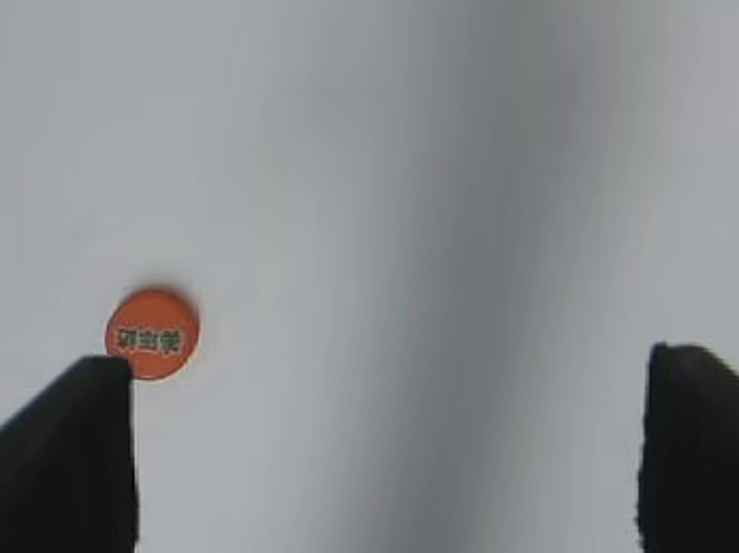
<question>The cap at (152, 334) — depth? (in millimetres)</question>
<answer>about 361 millimetres</answer>
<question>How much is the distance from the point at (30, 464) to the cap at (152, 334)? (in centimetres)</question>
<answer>about 27.0 centimetres</answer>
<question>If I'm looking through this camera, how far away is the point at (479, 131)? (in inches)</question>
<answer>about 14.2 inches</answer>
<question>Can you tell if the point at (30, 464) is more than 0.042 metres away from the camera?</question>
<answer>yes</answer>
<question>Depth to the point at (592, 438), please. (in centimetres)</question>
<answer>about 37.5 centimetres</answer>
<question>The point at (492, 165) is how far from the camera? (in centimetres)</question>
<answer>about 36.1 centimetres</answer>
